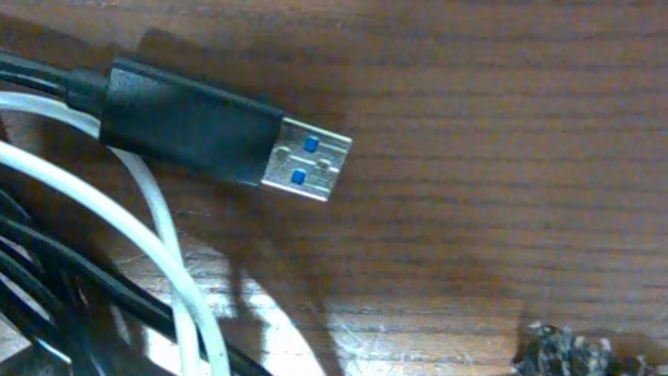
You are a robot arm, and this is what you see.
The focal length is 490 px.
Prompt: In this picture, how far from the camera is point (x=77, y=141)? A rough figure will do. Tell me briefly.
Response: The camera sees point (x=77, y=141) at a depth of 8 centimeters.

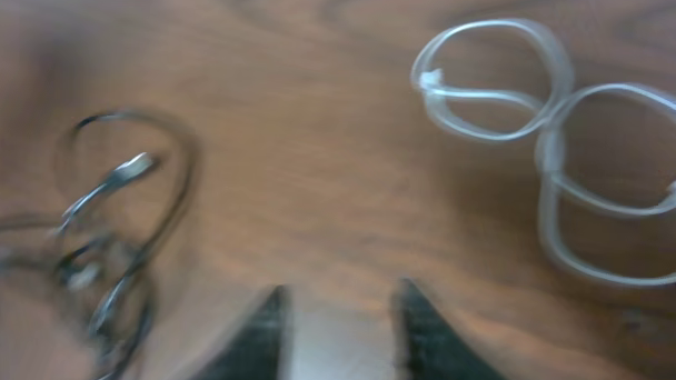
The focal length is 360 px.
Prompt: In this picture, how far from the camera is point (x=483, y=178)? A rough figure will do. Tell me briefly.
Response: The camera sees point (x=483, y=178) at a depth of 26 centimeters.

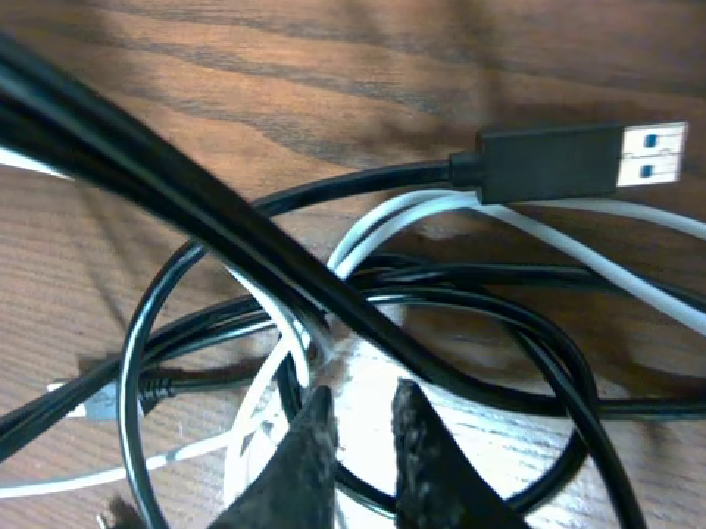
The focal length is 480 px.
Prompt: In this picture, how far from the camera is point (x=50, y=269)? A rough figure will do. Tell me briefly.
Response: The camera sees point (x=50, y=269) at a depth of 16 centimeters.

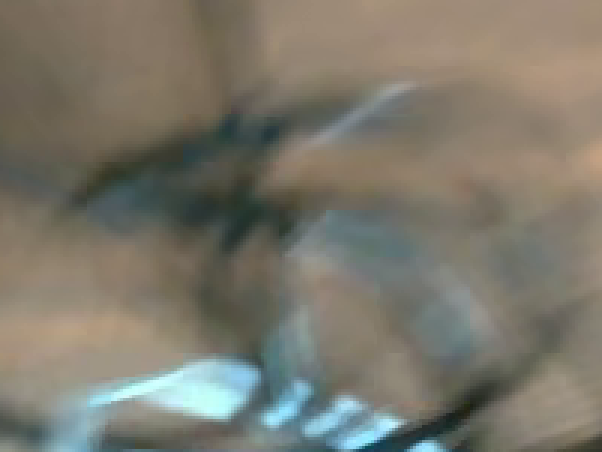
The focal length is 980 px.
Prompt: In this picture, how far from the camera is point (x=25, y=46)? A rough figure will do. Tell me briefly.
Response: The camera sees point (x=25, y=46) at a depth of 23 centimeters.

